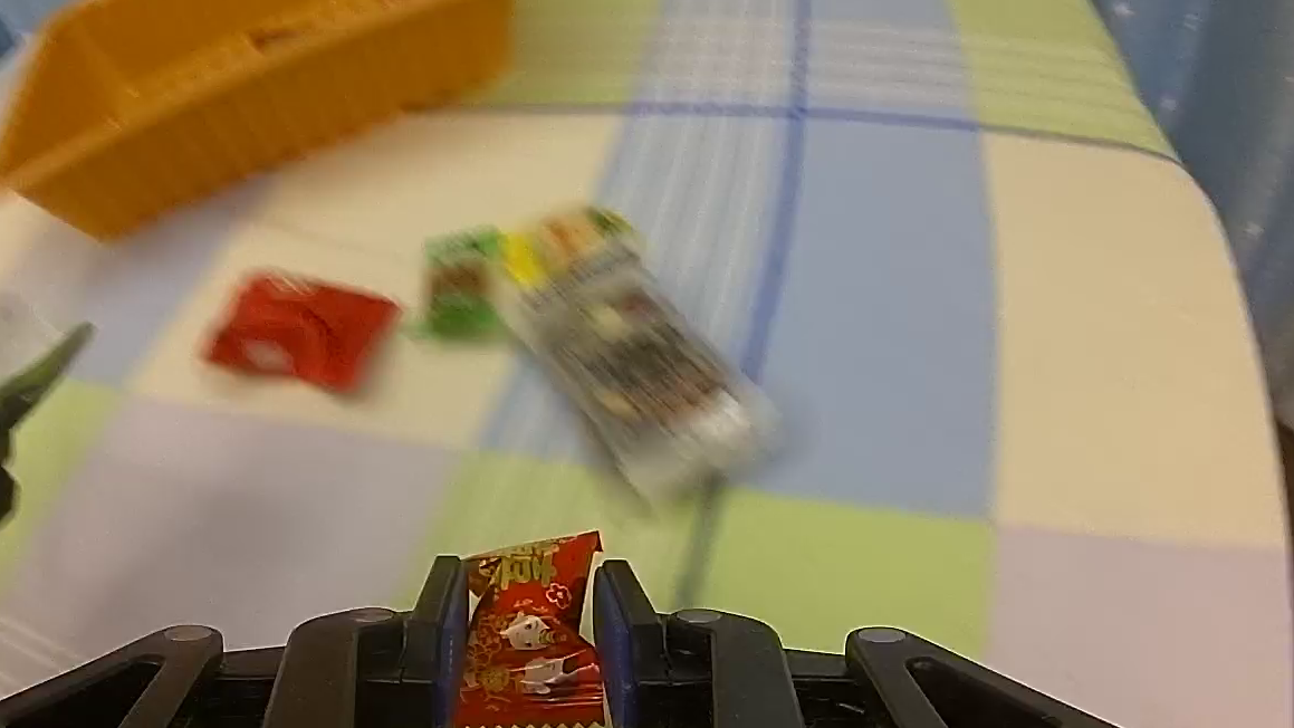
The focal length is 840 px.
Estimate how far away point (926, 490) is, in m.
0.204
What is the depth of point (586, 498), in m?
0.226
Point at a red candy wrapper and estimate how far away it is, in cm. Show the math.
Pixel: (529, 662)
Endpoints: (526, 545), (530, 726)
Size in the image = √((530 − 526)² + (726 − 545)²) = 181 px
Actual size ≈ 3.1 cm
Distance = focal length × actual size ÷ size in the image = 840 × 3.1 ÷ 181 = 14.4 cm
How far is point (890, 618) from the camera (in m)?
0.185
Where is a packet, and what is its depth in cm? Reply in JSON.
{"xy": [672, 410], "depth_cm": 21.3}
